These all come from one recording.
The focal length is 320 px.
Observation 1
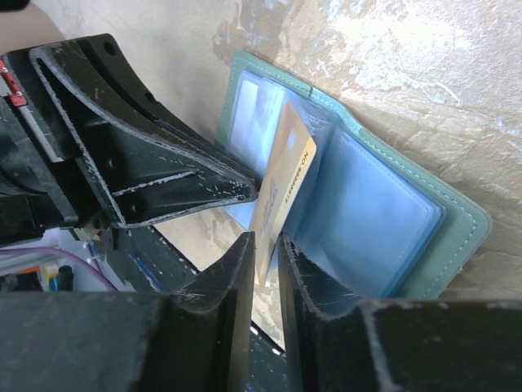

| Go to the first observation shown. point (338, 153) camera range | 141 mm |
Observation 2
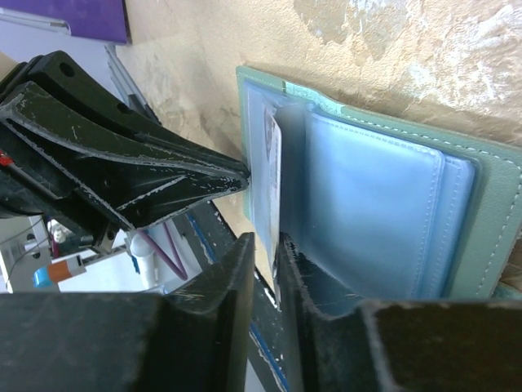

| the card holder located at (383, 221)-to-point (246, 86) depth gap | 66 mm |
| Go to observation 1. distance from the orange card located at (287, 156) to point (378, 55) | 56 mm |
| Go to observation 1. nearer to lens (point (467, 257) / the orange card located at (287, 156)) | point (467, 257) |
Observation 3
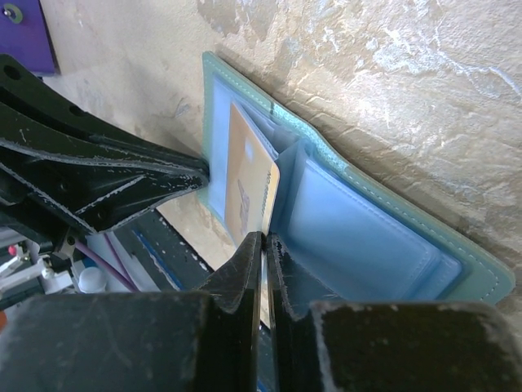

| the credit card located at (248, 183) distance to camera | 152 mm |
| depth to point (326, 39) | 116 mm |
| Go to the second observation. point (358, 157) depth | 124 mm |
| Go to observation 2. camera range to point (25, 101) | 141 mm |
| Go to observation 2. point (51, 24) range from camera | 382 mm |
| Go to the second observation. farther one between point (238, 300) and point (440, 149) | point (440, 149) |
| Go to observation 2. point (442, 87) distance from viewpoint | 93 mm |
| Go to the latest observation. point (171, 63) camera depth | 205 mm |
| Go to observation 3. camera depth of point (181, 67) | 196 mm |
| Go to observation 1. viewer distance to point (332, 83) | 150 mm |
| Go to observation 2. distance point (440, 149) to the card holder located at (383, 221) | 33 mm |
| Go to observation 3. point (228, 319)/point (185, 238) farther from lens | point (185, 238) |
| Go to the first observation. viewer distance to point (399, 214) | 120 mm |
